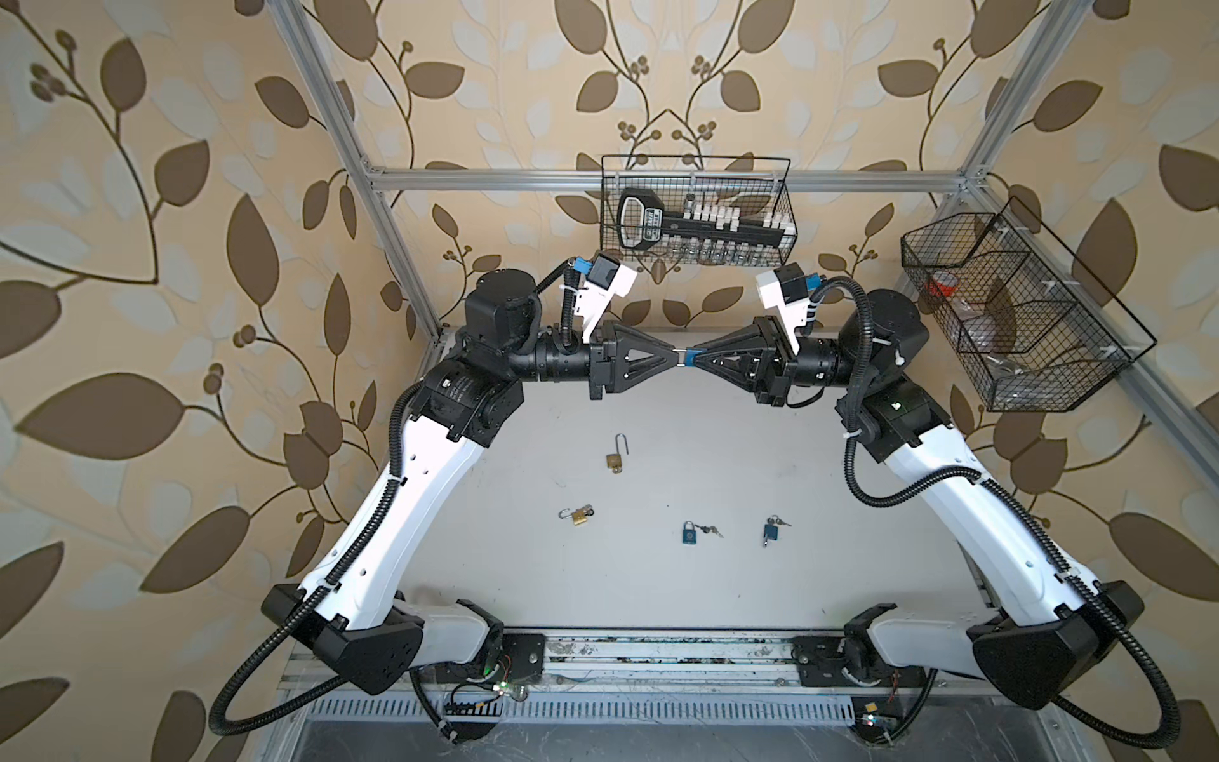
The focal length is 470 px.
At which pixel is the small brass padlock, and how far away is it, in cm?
(579, 517), 90.4 cm
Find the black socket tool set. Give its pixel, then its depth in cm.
(710, 238), 87.4 cm
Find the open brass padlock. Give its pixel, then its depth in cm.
(614, 461), 98.2 cm
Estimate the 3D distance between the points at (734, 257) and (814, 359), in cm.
44.0
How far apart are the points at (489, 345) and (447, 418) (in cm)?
8.0
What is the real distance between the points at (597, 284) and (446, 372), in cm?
17.3
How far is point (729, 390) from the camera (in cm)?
54.4
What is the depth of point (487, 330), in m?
0.439
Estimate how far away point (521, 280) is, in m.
0.454
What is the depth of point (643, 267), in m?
1.123
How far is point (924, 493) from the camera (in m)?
0.476
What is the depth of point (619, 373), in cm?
51.3
